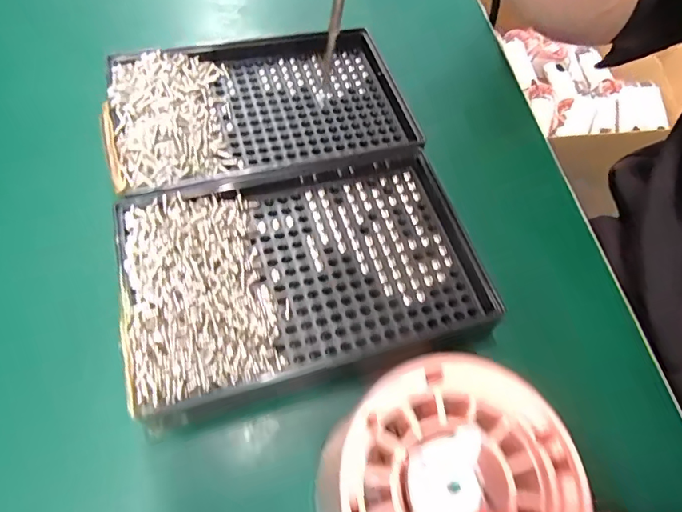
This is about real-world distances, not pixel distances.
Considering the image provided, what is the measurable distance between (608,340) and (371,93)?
16.1 cm

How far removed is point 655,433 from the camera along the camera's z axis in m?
0.182

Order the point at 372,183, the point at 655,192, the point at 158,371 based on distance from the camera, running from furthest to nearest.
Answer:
the point at 655,192
the point at 372,183
the point at 158,371

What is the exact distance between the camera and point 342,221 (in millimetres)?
214

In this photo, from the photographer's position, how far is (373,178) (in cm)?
22.8

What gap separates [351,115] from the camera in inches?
9.71

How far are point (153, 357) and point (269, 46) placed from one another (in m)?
0.171

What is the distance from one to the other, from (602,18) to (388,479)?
0.928 feet

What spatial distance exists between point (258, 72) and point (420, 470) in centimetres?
20.6

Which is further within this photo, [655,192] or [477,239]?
[655,192]

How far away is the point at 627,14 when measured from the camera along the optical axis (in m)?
0.286

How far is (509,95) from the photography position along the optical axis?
9.48 inches

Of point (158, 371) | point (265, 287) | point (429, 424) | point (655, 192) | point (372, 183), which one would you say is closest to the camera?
point (429, 424)

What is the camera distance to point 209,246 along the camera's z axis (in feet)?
0.631

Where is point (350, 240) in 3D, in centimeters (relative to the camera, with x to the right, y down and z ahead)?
(0.4, -0.7, 20.9)

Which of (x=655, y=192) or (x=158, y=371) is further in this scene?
(x=655, y=192)

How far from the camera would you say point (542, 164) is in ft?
0.790

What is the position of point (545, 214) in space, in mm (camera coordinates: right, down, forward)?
(99, -20, 239)

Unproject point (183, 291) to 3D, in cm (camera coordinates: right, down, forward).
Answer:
(-5.7, 1.3, 17.8)

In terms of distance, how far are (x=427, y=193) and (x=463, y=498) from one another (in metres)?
0.134

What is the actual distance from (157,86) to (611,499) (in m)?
0.247

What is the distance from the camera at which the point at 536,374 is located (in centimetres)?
21.2

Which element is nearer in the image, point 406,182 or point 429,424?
point 429,424
